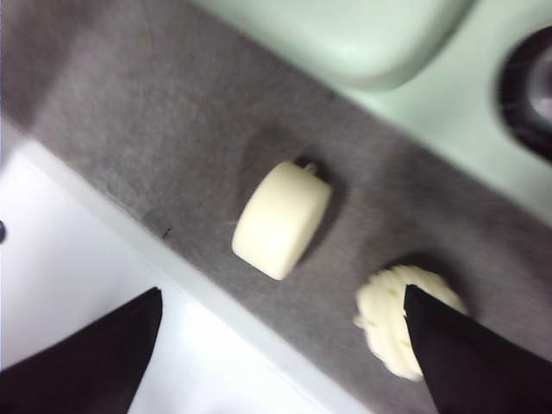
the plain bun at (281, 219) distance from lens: 20.0 centimetres
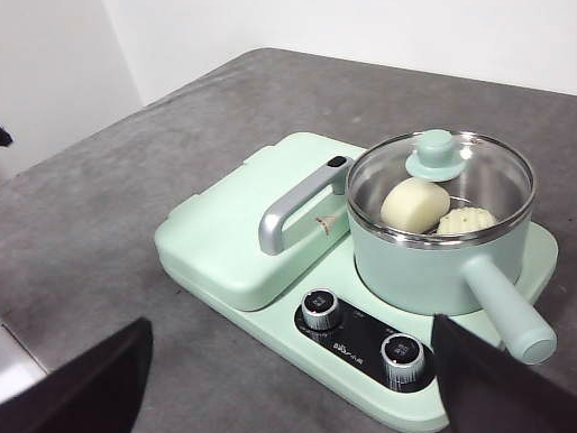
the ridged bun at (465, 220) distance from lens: 43.0 centimetres
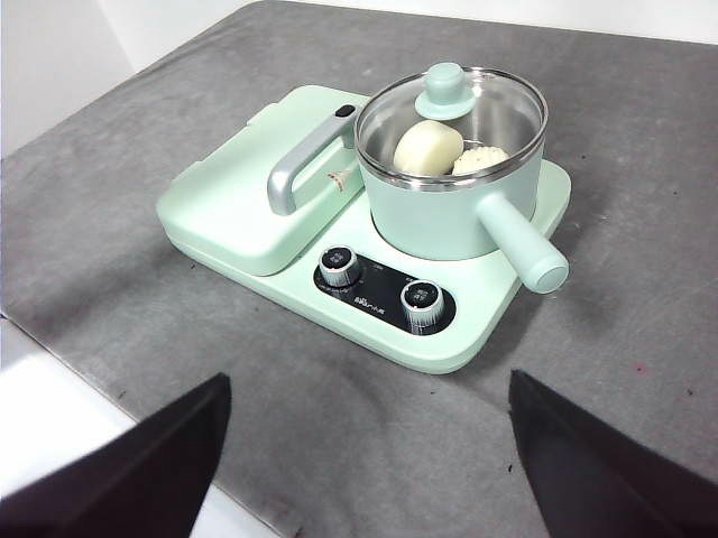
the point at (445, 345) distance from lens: 38.1 centimetres
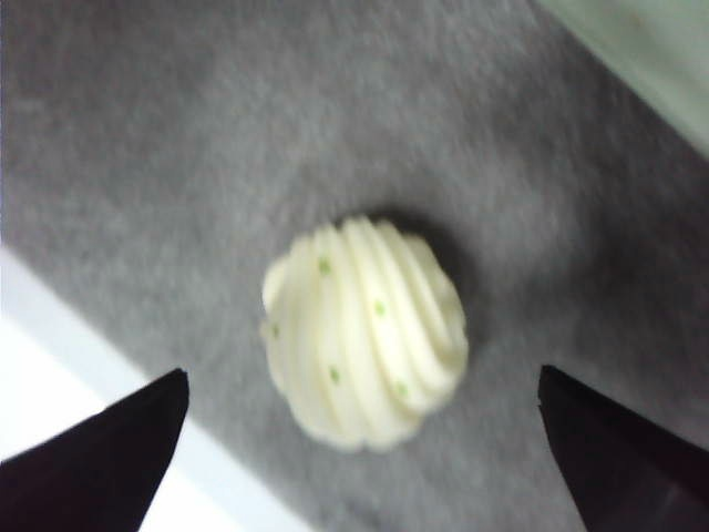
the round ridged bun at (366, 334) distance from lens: 11.8 centimetres
